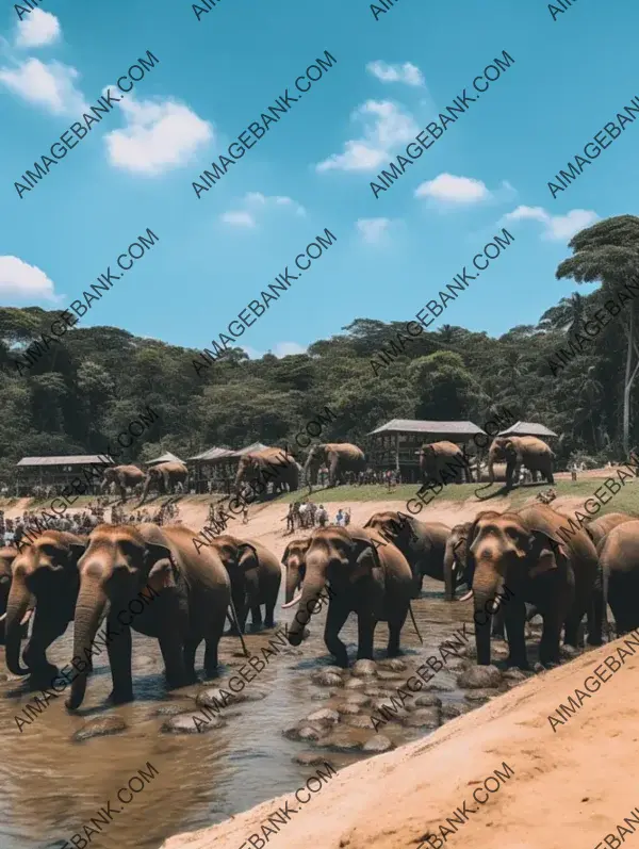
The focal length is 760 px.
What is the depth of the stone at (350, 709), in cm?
1108.6
